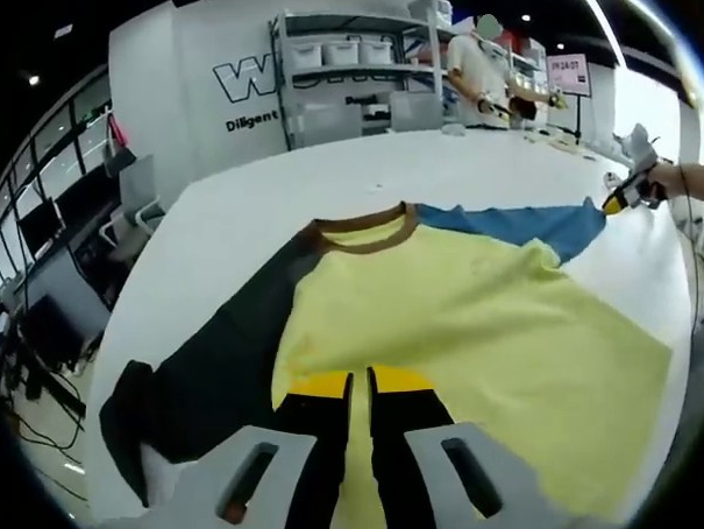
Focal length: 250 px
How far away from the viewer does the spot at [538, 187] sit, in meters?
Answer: 0.398 m
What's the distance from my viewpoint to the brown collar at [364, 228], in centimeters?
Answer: 29.2 cm
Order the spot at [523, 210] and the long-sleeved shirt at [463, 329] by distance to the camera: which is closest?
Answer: The long-sleeved shirt at [463, 329]
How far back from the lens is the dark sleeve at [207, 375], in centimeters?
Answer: 15.7 cm
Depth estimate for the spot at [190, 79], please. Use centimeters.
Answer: 145.3 cm
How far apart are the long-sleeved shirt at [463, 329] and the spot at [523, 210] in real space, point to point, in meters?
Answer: 0.267 m
